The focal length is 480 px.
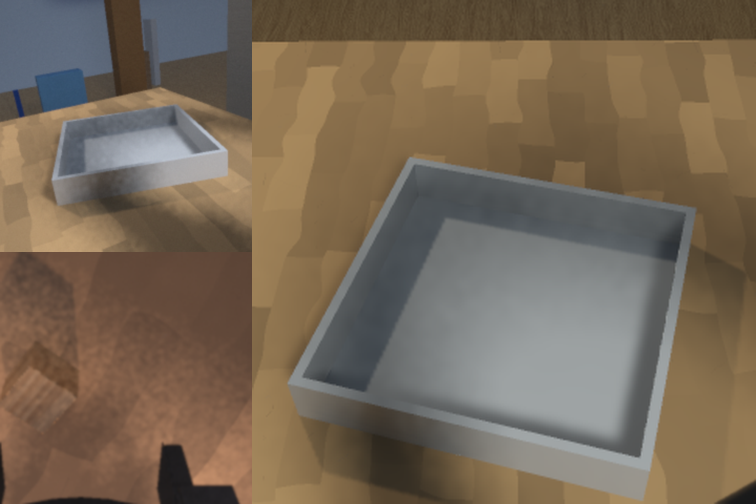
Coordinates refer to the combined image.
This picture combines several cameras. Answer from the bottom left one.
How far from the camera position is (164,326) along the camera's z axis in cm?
26.2

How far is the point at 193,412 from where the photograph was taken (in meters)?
0.291

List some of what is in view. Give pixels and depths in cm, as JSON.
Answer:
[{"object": "block", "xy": [39, 387], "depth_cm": 24.1}]

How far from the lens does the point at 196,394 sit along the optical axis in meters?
0.285

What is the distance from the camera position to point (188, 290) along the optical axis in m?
0.253
